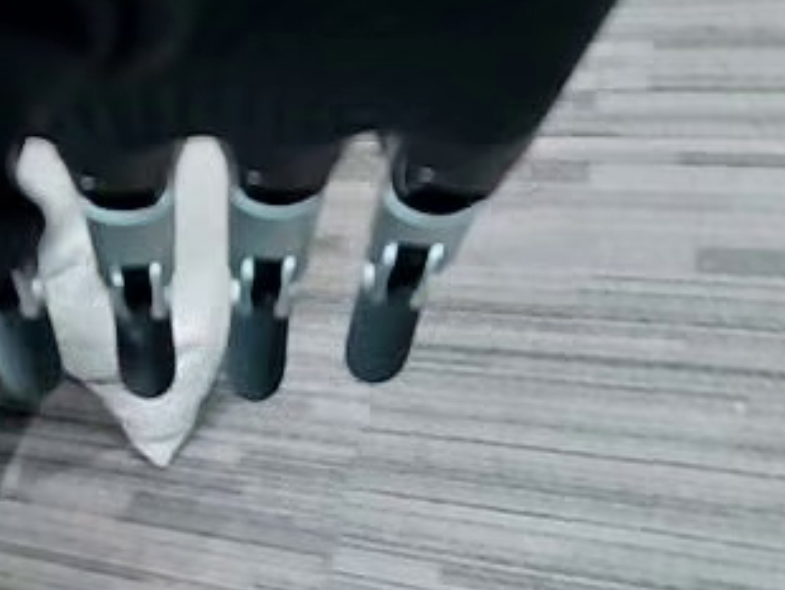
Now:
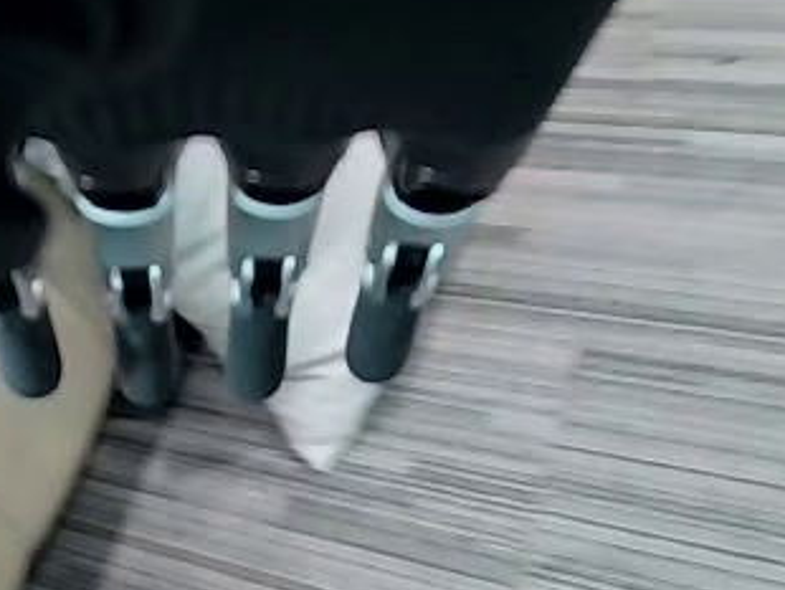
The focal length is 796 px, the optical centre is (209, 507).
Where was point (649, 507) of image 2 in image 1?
[445, 476]
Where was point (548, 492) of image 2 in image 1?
[359, 471]
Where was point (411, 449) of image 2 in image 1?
[241, 441]
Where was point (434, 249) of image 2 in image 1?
on the gripper
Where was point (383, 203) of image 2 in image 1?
on the gripper
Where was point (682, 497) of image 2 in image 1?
[473, 465]
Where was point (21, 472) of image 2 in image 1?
out of view
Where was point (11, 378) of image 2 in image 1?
on the gripper
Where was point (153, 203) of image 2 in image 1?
on the gripper
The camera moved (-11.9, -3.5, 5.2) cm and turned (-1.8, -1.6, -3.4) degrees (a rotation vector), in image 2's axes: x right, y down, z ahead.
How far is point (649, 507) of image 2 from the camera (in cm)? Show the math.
In image 1: (445, 476)
Lens distortion: small
Without the rotation = (445, 476) rotated by (1.8, 1.6, 3.4) degrees = (472, 465)
Shift in x = 472 − 649 = -177 px
Pixels from centre = 472 − 209 = 263 px
Depth = (focal length × move right − pixels from centre × move ahead) ÷ shift = (796 × (-11.9) − 263 × 5.2) ÷ (-177) = (-9472.4 − 1367.6) ÷ (-177) = -10840 ÷ (-177) = 61.2 cm
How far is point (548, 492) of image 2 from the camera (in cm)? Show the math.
In image 1: (359, 471)
Lens distortion: small
Without the rotation = (359, 471) rotated by (1.8, 1.6, 3.4) degrees = (385, 455)
Shift in x = 385 − 548 = -163 px
Pixels from centre = 385 − 209 = 176 px
Depth = (focal length × move right − pixels from centre × move ahead) ÷ shift = (796 × (-11.9) − 176 × 5.2) ÷ (-163) = (-9472.4 − 915.2) ÷ (-163) = -10387.6 ÷ (-163) = 63.7 cm
